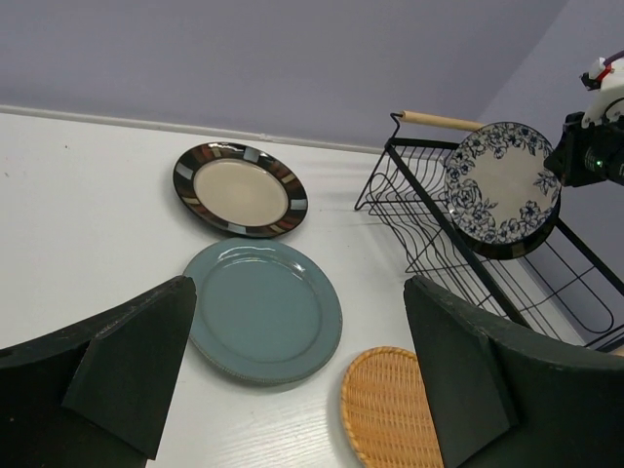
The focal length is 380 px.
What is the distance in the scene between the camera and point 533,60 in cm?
87.1

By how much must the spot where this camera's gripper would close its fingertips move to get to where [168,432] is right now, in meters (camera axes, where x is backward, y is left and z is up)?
(-0.220, 0.137, -0.172)

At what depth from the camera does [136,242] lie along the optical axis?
50.4 cm

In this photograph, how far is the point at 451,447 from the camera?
0.338ft

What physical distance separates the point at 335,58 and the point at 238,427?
0.656m

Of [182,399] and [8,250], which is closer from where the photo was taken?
[182,399]

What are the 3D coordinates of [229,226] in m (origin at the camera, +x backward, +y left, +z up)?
(-0.562, 0.125, 0.019)

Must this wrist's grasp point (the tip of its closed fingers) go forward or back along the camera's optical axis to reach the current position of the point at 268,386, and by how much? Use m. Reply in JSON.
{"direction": "forward", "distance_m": 0.293}

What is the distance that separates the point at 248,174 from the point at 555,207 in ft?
1.722

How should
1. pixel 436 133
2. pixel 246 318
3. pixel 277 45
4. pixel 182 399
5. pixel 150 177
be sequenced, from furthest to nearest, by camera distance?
pixel 436 133 → pixel 277 45 → pixel 150 177 → pixel 246 318 → pixel 182 399

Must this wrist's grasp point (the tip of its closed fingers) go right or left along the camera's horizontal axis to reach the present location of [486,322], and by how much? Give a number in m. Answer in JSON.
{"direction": "right", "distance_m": 0.048}

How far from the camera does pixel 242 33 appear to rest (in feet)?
2.105

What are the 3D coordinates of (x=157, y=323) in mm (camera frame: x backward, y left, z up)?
(-115, 48, -25)

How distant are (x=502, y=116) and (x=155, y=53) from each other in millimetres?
799

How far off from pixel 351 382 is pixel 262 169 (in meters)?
0.403

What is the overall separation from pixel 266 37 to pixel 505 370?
0.707m

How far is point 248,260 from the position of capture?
54.6 cm

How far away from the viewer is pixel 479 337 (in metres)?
0.086

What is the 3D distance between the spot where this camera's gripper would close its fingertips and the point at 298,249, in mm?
460

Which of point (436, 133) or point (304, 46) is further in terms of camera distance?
point (436, 133)

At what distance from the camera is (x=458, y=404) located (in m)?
0.098

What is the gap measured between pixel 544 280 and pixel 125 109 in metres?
0.913

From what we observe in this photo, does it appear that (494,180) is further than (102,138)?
Yes

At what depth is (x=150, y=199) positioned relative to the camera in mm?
562

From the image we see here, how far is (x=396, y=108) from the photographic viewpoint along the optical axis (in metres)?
0.889

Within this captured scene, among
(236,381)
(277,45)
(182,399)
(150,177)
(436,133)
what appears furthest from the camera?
(436,133)

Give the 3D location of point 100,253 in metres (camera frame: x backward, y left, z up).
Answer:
(-0.474, 0.268, -0.017)
